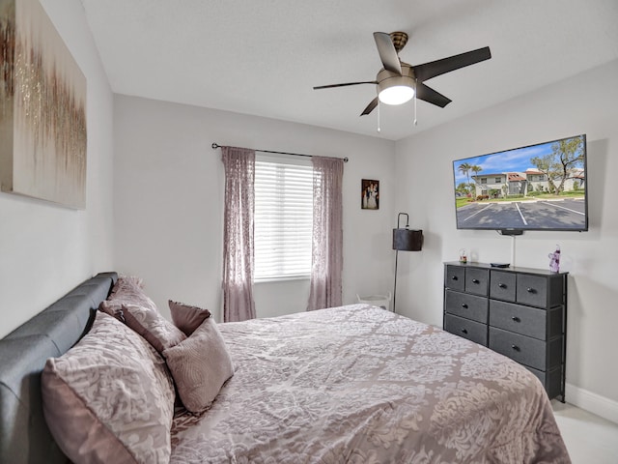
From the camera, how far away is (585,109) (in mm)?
2605

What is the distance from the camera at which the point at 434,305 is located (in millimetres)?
4031

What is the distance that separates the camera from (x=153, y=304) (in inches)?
74.1

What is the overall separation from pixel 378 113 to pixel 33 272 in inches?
128

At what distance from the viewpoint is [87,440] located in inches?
32.0

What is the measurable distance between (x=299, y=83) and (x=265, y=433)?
267cm

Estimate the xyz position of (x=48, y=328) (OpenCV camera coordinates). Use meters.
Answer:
(-0.82, 0.30, 0.99)

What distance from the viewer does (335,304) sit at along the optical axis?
160 inches

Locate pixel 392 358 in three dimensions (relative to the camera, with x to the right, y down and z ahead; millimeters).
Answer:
(475, 717, 1784)

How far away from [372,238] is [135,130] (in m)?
3.14

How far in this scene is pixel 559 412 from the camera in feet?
8.28

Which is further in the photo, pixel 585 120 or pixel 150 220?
pixel 150 220

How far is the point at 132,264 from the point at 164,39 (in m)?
2.09

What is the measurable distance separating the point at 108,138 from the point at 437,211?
144 inches

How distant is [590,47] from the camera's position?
225 cm

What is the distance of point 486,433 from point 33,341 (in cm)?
169

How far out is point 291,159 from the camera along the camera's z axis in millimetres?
3869

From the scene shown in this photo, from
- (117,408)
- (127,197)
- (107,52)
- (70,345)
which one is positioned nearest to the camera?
(117,408)

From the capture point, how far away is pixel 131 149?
315cm

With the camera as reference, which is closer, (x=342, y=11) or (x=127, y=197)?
(x=342, y=11)

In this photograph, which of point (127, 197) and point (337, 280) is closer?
point (127, 197)

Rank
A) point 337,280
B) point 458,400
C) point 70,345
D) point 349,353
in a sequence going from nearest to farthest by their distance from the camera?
1. point 70,345
2. point 458,400
3. point 349,353
4. point 337,280

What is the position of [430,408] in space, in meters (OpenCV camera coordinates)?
(0.50, 0.73, 1.31)
